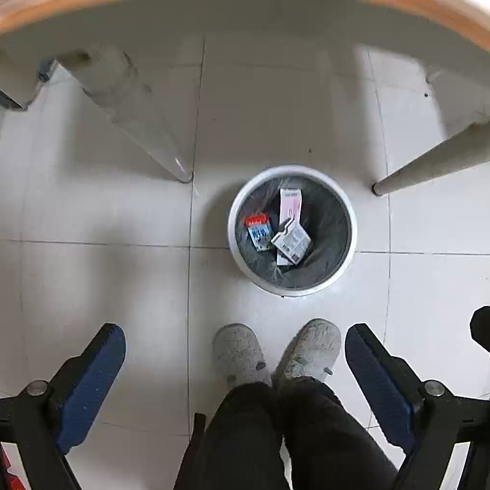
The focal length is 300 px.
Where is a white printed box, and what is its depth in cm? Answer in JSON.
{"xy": [294, 244], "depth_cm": 66.5}
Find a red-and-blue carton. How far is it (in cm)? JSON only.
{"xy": [259, 231], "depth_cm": 69.6}
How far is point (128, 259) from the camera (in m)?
0.785
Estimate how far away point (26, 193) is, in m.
0.797
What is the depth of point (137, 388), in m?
0.763
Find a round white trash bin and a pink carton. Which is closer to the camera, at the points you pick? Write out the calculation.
Round white trash bin: pixel (347, 248), depth ≈ 52.6 cm
Pink carton: pixel (290, 203), depth ≈ 61.2 cm
Comparison: 52.6 < 61.2
Answer: round white trash bin
